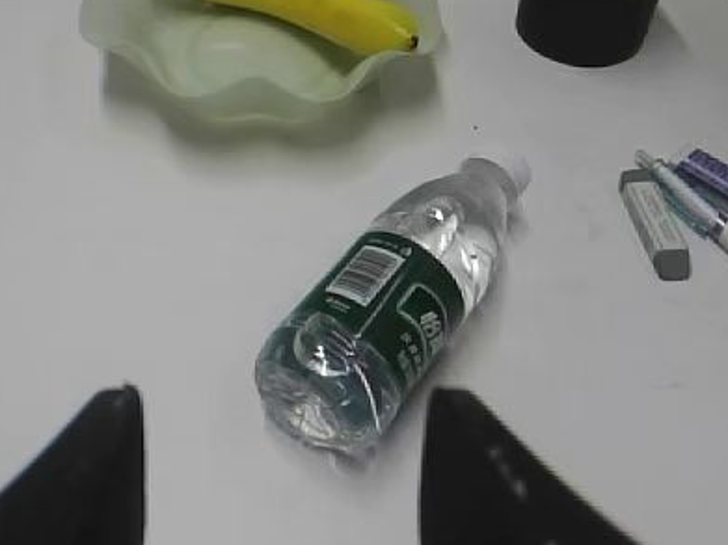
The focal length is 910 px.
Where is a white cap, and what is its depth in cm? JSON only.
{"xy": [511, 172], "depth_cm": 44.1}
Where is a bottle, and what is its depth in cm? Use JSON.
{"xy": [354, 348], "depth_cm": 35.4}
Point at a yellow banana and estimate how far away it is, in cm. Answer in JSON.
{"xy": [311, 0], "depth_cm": 54.1}
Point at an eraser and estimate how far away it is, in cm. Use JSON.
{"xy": [663, 242], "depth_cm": 44.8}
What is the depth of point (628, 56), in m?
0.556
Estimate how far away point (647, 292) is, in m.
0.439
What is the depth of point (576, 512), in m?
0.087
